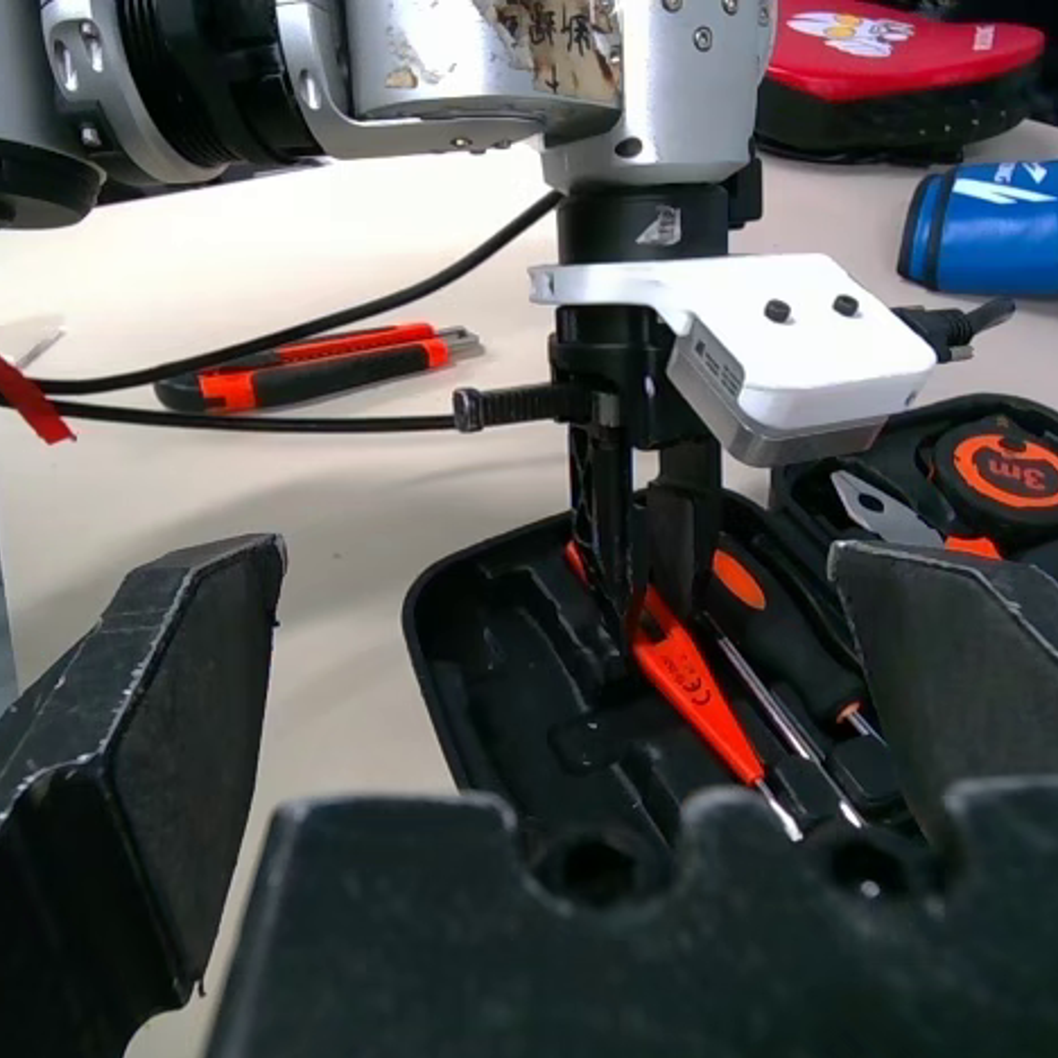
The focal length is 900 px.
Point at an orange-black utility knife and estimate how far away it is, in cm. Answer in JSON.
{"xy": [317, 360], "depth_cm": 41.8}
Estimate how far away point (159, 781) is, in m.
0.065
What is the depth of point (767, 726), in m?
0.263
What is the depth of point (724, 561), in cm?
30.0
